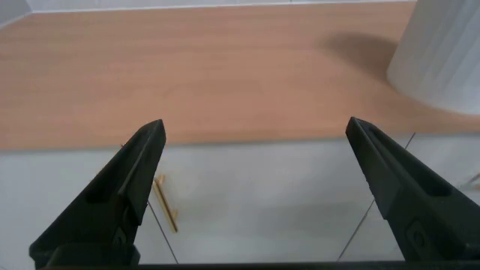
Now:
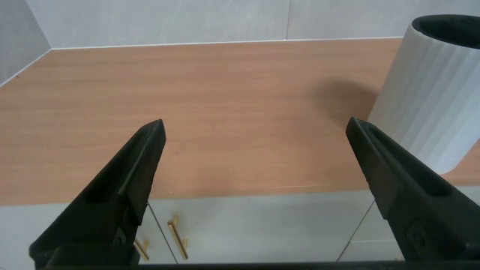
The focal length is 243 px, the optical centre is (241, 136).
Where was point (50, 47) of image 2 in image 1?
[31, 10]
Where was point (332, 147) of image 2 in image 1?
[351, 89]
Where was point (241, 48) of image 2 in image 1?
[241, 9]
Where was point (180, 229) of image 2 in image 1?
[167, 191]
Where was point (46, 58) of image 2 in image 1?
[25, 20]
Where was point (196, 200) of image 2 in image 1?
[184, 143]
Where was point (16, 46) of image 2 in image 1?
out of view
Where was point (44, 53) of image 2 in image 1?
[23, 15]
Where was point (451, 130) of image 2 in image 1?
out of view
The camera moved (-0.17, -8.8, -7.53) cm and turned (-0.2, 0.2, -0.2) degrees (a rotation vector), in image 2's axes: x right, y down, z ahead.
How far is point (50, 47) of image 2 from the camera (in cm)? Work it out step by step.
Same point in image 1: (31, 10)
Lens distortion: too large to triangulate
Depth by eye ≈ 79.0 cm
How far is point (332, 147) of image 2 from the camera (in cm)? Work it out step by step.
Same point in image 1: (351, 89)
Lens distortion: small
With the camera's turn undone = (351, 89) rotated by (0.2, -0.2, 0.2) degrees = (350, 89)
Parallax in y = 89 - 147 = -58 px
Pixels from centre = 89 - 136 = -47 px
Depth = (focal length × move down - pixels from centre × move ahead) / parallax = (243 × (-8.8) - (-47) × (-7.53)) / (-58) = (-2138.4 - 353.91) / (-58) = -2492.31 / (-58) = 43.0 cm
